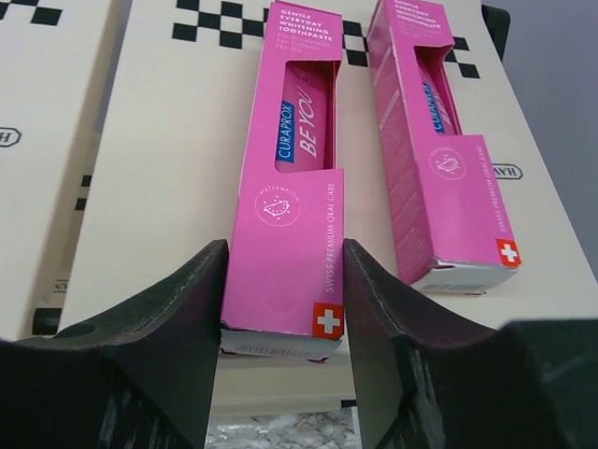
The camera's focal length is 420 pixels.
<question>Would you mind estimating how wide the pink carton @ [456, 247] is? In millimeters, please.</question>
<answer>approximately 44 millimeters</answer>
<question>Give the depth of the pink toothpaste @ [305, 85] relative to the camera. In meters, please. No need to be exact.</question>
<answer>approximately 0.19 meters</answer>
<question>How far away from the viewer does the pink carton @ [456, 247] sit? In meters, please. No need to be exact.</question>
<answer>approximately 0.15 meters</answer>
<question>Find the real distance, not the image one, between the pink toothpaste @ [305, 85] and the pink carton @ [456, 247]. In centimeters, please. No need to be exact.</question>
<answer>approximately 10 centimeters</answer>
